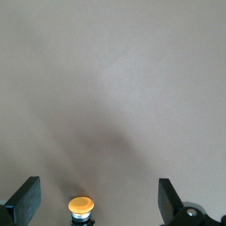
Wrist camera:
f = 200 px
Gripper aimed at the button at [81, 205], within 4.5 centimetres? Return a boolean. False
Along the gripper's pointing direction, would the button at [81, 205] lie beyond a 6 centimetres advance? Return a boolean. True
